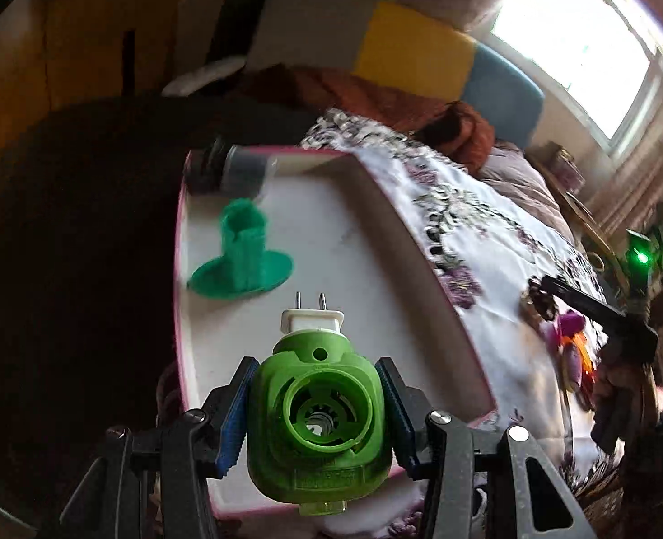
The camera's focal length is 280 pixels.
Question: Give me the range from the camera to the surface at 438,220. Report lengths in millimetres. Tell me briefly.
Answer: Relative to the camera, the surface at 438,220 sits at a depth of 328 millimetres.

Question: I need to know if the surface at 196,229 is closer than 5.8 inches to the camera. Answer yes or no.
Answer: no

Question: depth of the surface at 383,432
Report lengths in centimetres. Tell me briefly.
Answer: The surface at 383,432 is at a depth of 8.0 centimetres.

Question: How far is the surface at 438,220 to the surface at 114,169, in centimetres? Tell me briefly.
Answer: The surface at 438,220 and the surface at 114,169 are 40.5 centimetres apart.

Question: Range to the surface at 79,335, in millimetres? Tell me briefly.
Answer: The surface at 79,335 lies at roughly 134 millimetres from the camera.

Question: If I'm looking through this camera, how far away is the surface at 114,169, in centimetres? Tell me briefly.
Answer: The z-distance from the camera to the surface at 114,169 is 24.1 centimetres.

